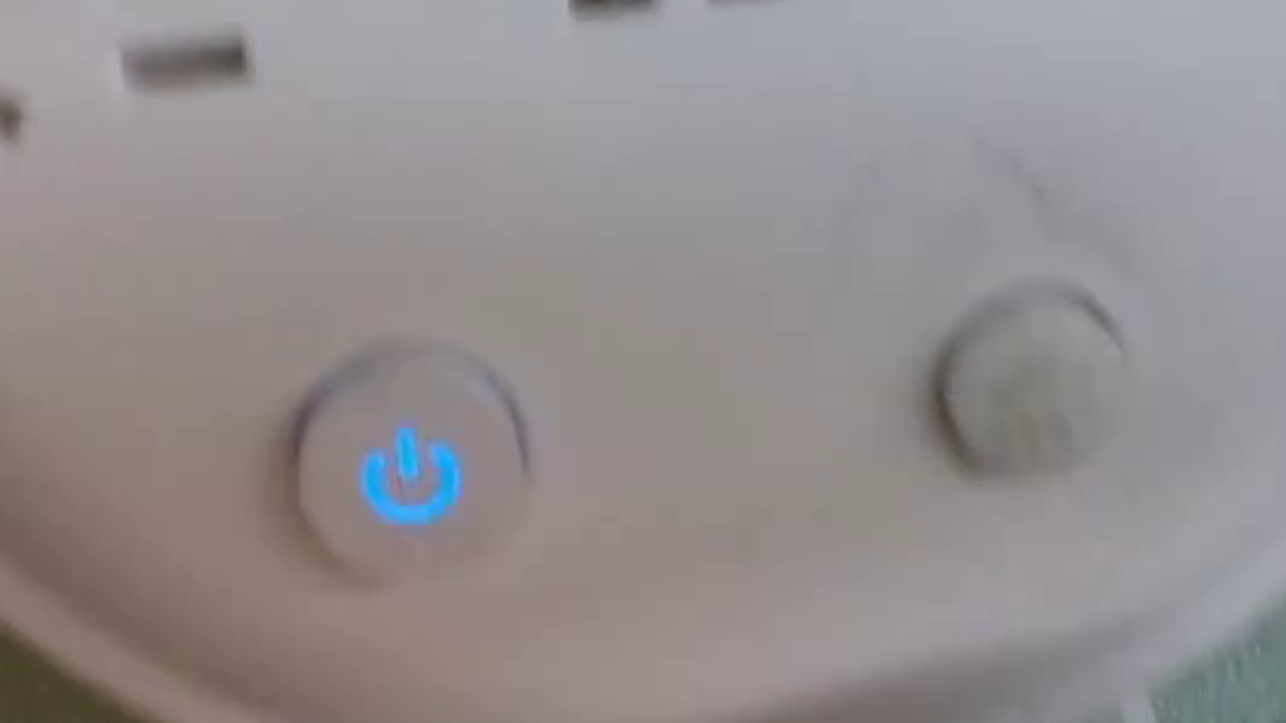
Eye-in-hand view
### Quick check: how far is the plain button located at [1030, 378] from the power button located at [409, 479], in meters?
0.04 meters

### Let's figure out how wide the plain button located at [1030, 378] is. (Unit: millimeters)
13 millimeters

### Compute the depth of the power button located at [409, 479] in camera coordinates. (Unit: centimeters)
14 centimeters

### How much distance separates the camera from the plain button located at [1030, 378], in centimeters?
15 centimeters

